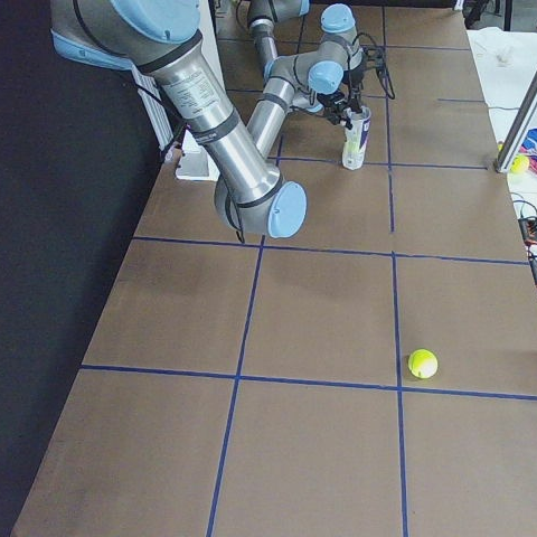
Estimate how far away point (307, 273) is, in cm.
119.2
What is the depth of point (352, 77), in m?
1.118
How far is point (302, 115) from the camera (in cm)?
162.0
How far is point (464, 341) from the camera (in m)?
1.076
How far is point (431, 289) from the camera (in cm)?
116.9
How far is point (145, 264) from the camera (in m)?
1.214
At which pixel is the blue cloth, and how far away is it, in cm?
(535, 139), 167.4 cm
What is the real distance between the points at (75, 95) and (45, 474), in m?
0.896
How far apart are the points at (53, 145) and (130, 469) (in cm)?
76.1
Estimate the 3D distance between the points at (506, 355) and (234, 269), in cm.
77.0
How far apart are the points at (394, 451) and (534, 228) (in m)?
0.885
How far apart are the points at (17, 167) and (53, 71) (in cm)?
25.2
